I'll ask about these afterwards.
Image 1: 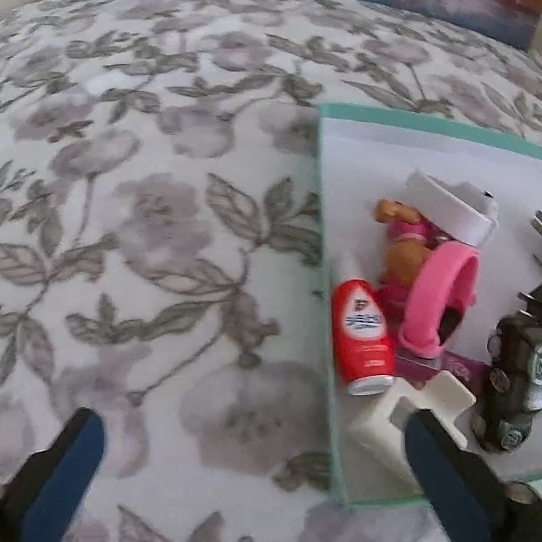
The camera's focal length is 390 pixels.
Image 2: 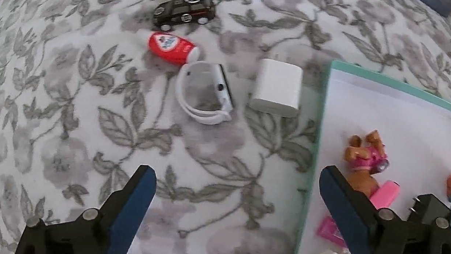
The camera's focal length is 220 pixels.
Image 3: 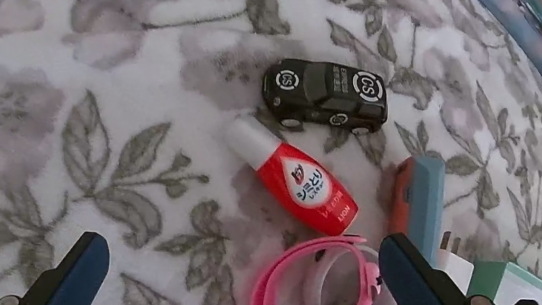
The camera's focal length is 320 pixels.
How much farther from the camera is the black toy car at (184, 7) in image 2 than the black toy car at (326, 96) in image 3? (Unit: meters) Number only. 0.064
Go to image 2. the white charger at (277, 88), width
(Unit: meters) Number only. 0.041
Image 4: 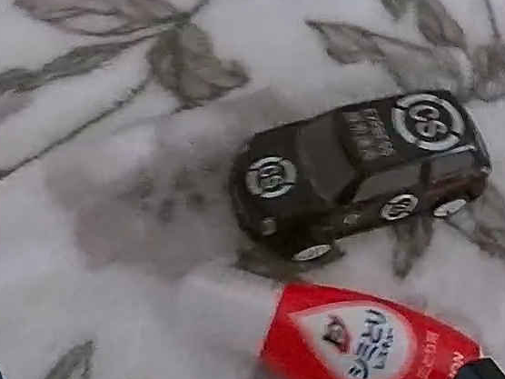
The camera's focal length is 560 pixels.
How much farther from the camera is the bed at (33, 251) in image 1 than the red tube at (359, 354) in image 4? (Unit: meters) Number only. 0.094
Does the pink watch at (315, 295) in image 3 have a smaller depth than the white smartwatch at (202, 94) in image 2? yes
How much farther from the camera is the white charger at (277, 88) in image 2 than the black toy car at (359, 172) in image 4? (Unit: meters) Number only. 0.056
